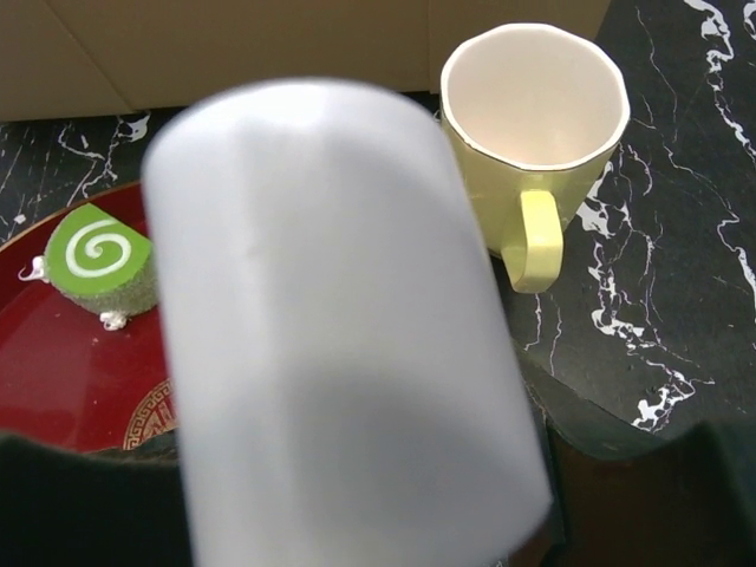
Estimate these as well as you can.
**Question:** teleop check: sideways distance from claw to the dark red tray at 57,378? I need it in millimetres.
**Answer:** 205 millimetres to the left.

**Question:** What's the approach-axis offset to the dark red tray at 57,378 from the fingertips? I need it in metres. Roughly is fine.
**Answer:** Approx. 0.06 metres.

